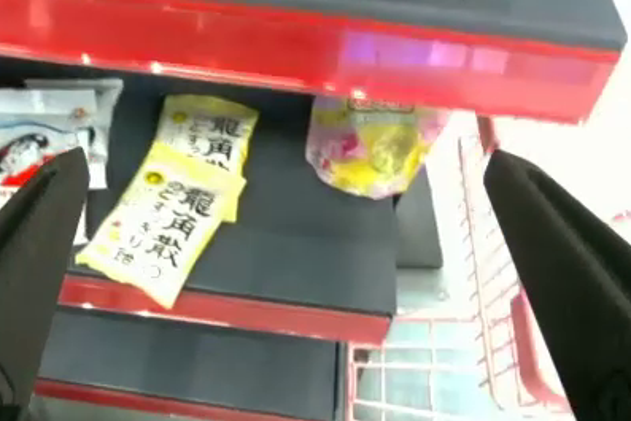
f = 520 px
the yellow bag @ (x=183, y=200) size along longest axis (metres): 0.181
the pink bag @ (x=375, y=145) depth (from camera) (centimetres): 61.5
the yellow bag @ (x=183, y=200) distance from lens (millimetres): 654
